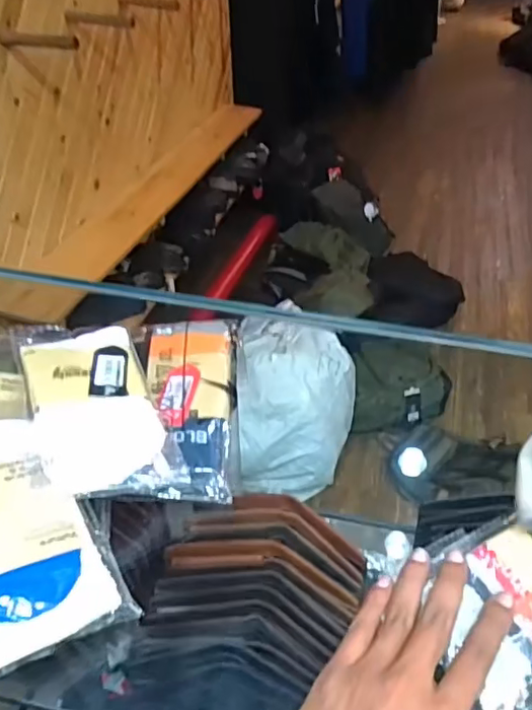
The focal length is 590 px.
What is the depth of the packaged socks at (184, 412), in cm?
49.3
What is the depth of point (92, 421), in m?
0.44
